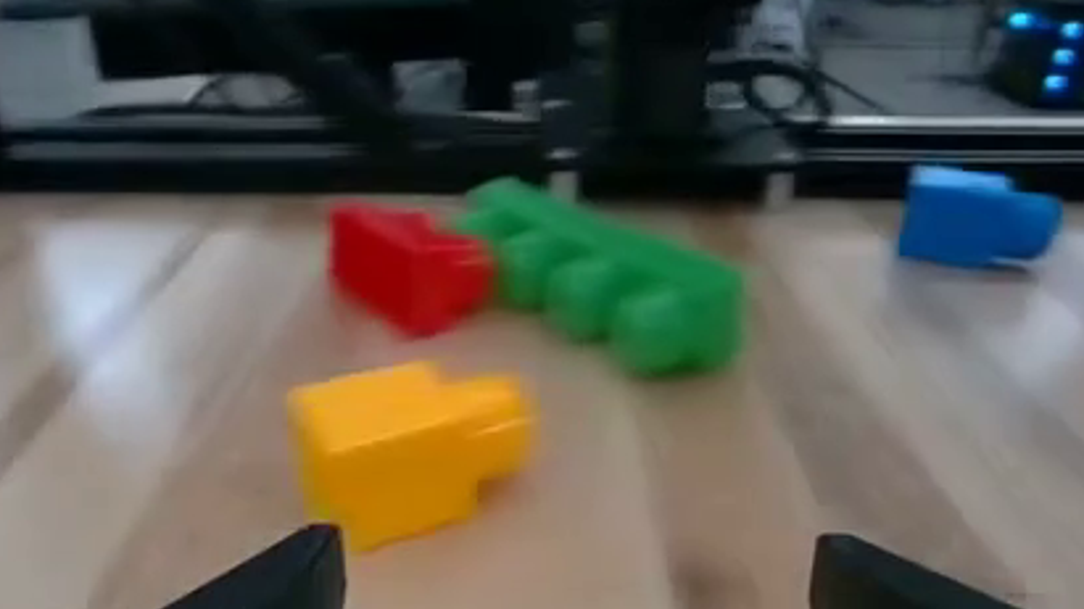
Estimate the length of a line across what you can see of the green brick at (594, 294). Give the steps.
Real size ≈ 4.5 cm
Opposite edges: (577, 339), (622, 224)
Apparent size = √((622 − 577)² + (339 − 224)²) = 123 px
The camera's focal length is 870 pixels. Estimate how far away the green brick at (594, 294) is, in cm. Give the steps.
Distance from the camera = focal length × real size ÷ apparent size = 870 × 4.5 ÷ 123 = 31.8 cm
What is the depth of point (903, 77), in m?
3.974
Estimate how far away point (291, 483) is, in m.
0.233
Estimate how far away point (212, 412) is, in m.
0.263
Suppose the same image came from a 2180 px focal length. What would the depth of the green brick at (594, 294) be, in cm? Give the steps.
Distance from the camera = focal length × real size ÷ apparent size = 2180 × 4.5 ÷ 123 = 79.8 cm
